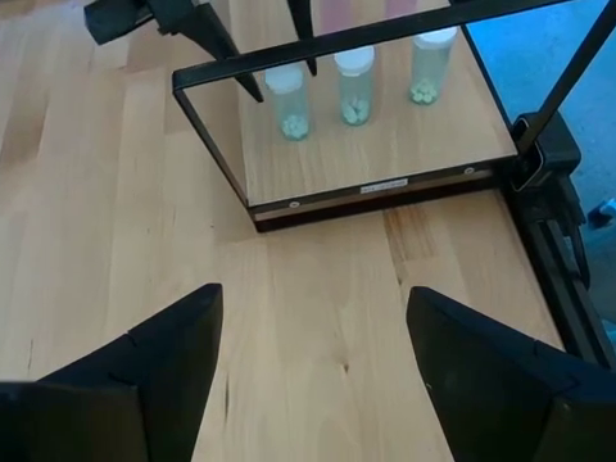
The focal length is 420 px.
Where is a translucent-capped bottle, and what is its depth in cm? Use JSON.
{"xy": [354, 59], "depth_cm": 27.3}
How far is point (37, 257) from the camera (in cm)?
38.2
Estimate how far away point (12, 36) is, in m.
0.537
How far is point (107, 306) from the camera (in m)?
0.349
